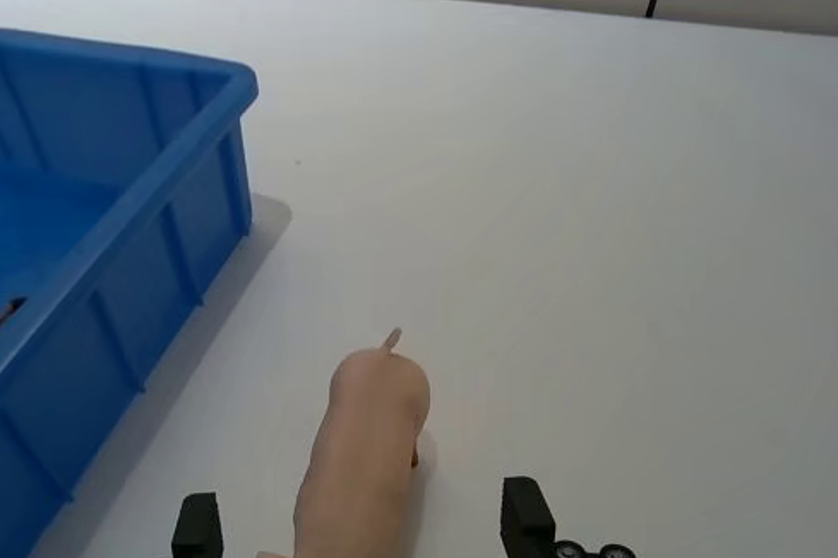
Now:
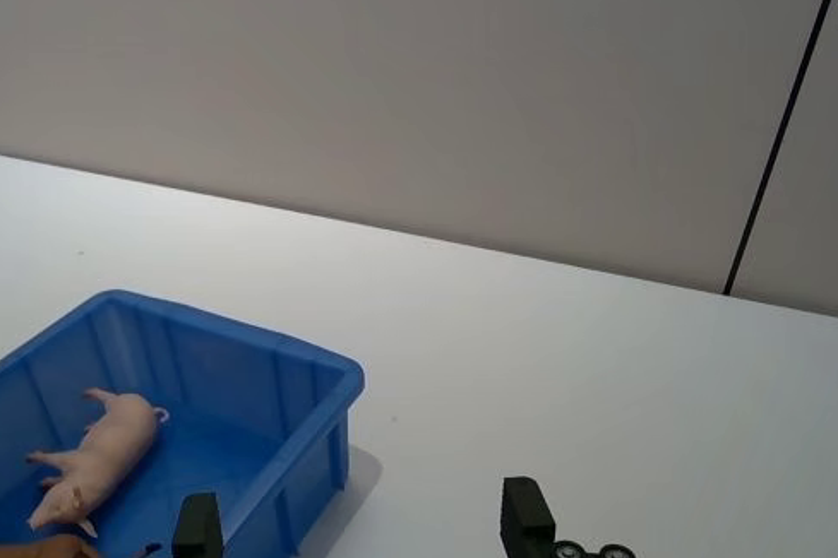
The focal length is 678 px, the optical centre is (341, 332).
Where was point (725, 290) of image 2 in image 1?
[648, 12]
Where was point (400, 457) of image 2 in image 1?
[309, 200]
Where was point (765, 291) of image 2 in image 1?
[691, 10]
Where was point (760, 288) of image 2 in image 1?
[684, 6]
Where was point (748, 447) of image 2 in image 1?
[681, 155]
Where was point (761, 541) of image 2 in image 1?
[703, 238]
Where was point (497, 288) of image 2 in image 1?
[401, 29]
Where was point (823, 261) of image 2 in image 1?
out of view
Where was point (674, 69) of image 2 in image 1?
out of view
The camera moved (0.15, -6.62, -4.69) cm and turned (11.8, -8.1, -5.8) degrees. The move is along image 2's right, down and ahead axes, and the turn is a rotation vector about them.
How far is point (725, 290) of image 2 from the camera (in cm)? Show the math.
Match in image 1: (648, 12)
Lens distortion: small
With the camera's turn undone = (648, 12) rotated by (-11.8, 8.1, 5.8) degrees = (770, 189)
Parallax in y = 189 - 290 = -101 px
Pixels from centre = 189 - 332 = -143 px
Depth = (focal length · move down - pixels from centre · move ahead) / parallax = (678 · (-6.62) - (-143) · (-4.69)) / (-101) = (-4488.36 - 670.67) / (-101) = -5159.03 / (-101) = 51.1 cm
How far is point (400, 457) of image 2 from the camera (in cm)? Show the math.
Match in image 1: (309, 200)
Lens distortion: small
With the camera's turn undone = (309, 200) rotated by (-11.8, 8.1, 5.8) degrees = (411, 343)
Parallax in y = 343 - 457 = -114 px
Pixels from centre = 343 - 332 = 11 px
Depth = (focal length · move down - pixels from centre · move ahead) / parallax = (678 · (-6.62) - 11 · (-4.69)) / (-114) = (-4488.36 - (-51.59)) / (-114) = -4436.77 / (-114) = 38.9 cm
